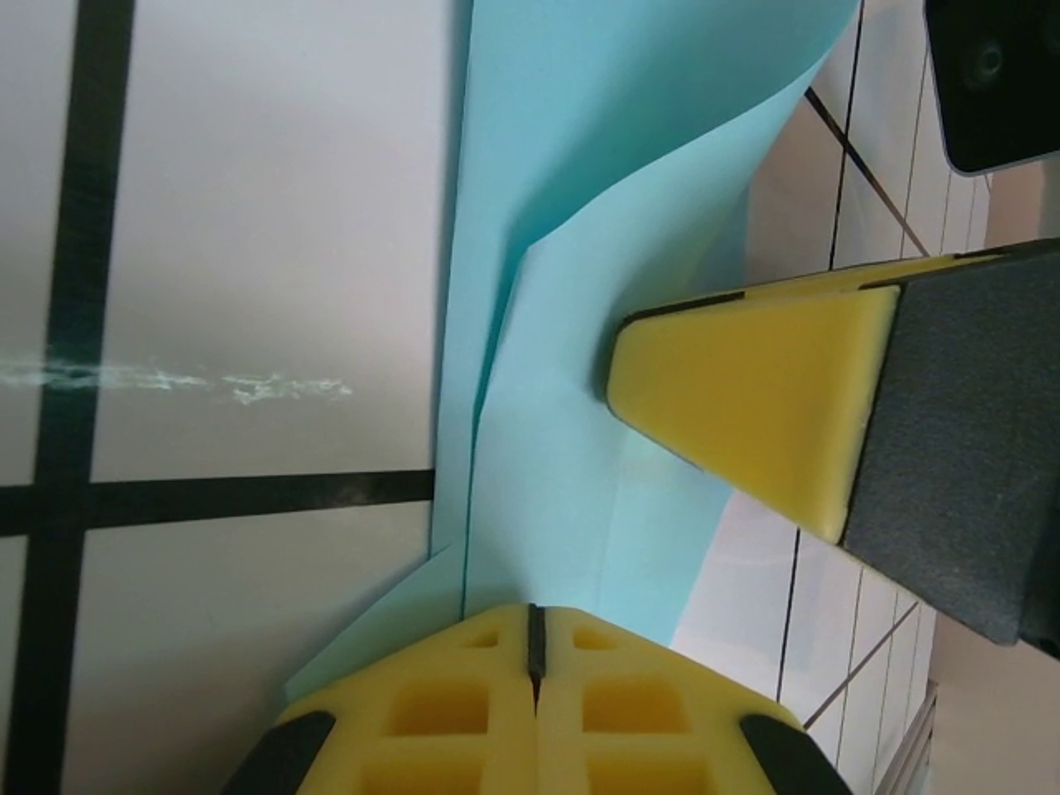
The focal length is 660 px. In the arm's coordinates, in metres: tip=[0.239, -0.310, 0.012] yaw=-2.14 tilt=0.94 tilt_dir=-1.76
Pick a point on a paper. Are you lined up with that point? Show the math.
Paper: pixel (623, 120)
Going straight down, the gripper lands at: (500, 625)
Offset right in the picture ≈ 0.028 m
Offset up in the picture ≈ 0.077 m
Picture right, in the arm's axes = (cos(yaw), sin(yaw)) = (cos(-2.14), sin(-2.14)) = (-0.539, -0.842)
Picture up, in the arm's axes = (-sin(yaw), cos(yaw)) = (0.842, -0.539)
Move = offset right * picture right + offset up * picture up = 0.028 * (-0.539, -0.842) + 0.077 * (0.842, -0.539) = (0.050, -0.065) m
Target = tip + move = (0.239, -0.310) + (0.050, -0.065) = (0.289, -0.375) m
Length of the move = sqrt(0.050^2 + (-0.065)^2) = 0.082 m
Lined up (within 0.02 m)? 0.082 >= 0.02, so no
